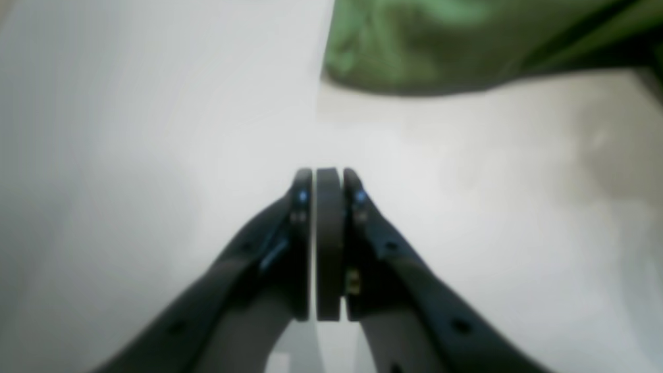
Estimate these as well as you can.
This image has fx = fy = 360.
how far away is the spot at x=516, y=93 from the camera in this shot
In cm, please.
Approximately 18.3 centimeters.

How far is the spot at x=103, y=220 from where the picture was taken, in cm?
Approximately 19.2 centimeters.

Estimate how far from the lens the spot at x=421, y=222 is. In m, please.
Approximately 0.172 meters.

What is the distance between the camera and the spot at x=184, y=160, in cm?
Approximately 19.5 centimeters.

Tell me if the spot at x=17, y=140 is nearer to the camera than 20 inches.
Yes.

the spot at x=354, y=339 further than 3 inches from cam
Yes.

